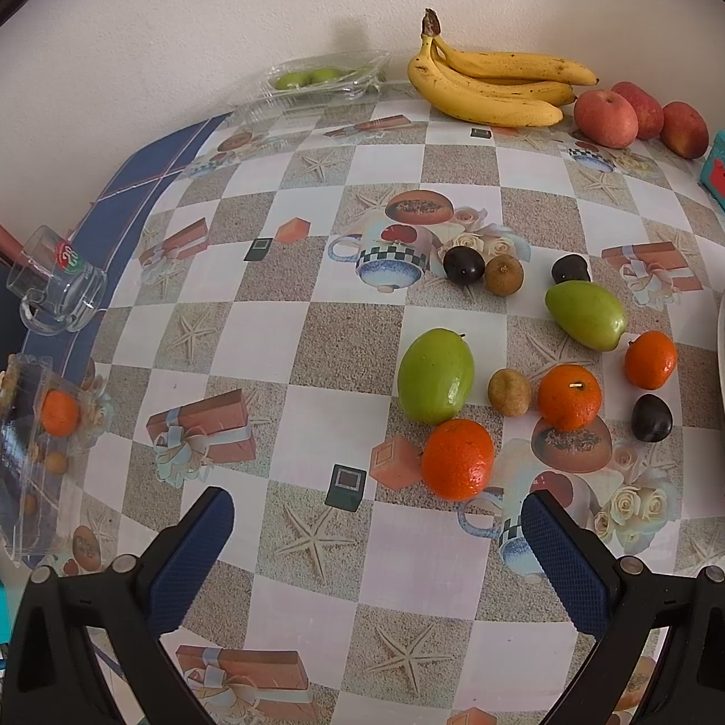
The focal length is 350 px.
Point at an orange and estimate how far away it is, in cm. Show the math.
Pixel: (458, 458)
Endpoints: (448, 500), (466, 419)
Span in the image = sqrt((466 - 448)^2 + (500 - 419)^2) = 83 px
Real span: about 3.9 cm
Distance from the camera = focal length * real span / span in the image = 350 * 3.9 / 83 = 16.4 cm
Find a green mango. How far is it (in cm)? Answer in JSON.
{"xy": [587, 312], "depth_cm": 16.6}
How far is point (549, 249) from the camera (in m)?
0.216
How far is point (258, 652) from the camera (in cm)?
16.5
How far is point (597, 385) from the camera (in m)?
0.161
